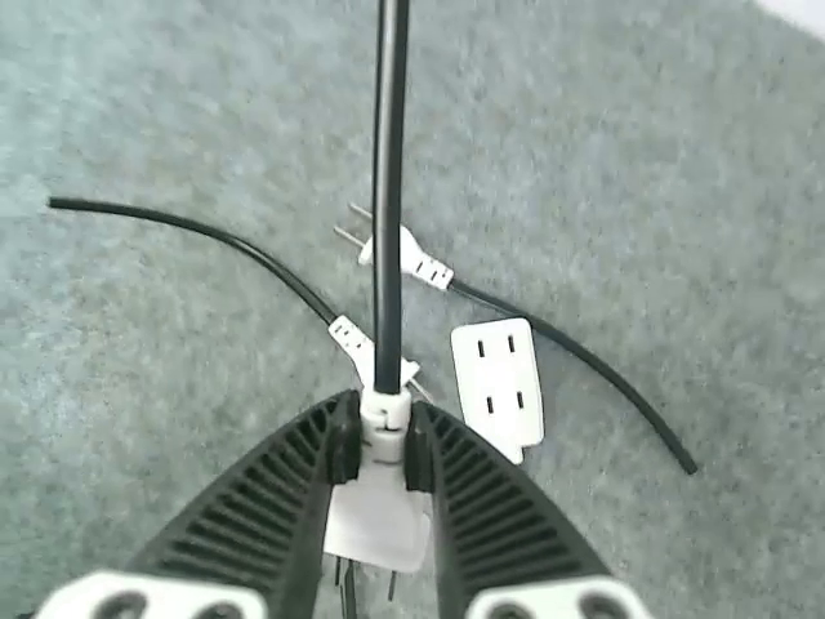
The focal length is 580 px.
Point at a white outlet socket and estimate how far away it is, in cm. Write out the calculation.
Location: (496, 384)
Opposite edges: (459, 399), (539, 387)
Size in the image = √((539 - 459)² + (399 - 387)²) = 81 px
Actual size ≈ 3.2 cm
Depth = focal length · actual size / size in the image = 580 · 3.2 / 81 = 22.9 cm
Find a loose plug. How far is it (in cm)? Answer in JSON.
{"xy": [344, 333], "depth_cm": 23.8}
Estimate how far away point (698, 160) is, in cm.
26.1
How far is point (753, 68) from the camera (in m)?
0.267
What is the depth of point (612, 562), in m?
0.237
